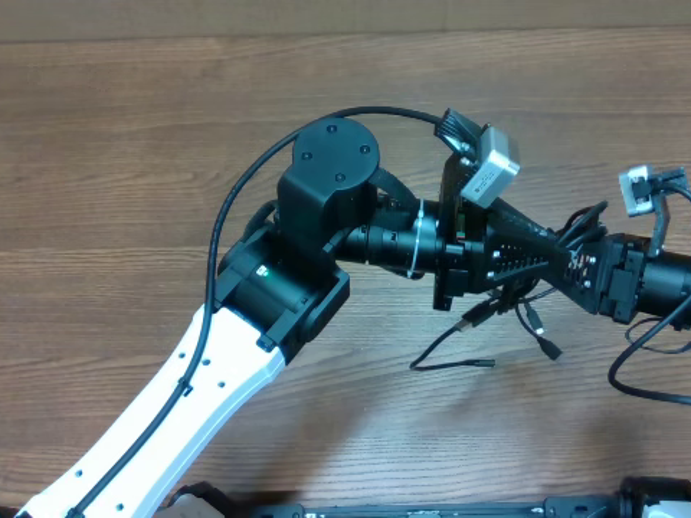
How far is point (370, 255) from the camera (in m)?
0.496
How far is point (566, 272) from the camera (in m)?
0.629
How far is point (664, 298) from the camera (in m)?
0.548
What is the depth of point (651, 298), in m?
0.554
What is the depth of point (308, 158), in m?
0.422
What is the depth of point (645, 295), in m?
0.555
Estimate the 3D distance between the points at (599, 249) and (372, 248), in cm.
20.4
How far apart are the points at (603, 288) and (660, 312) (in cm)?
5.1
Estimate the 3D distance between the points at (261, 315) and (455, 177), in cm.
18.9
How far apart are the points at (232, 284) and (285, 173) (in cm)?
9.3
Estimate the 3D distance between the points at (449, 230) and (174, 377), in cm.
21.1
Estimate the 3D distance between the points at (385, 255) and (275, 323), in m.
0.099
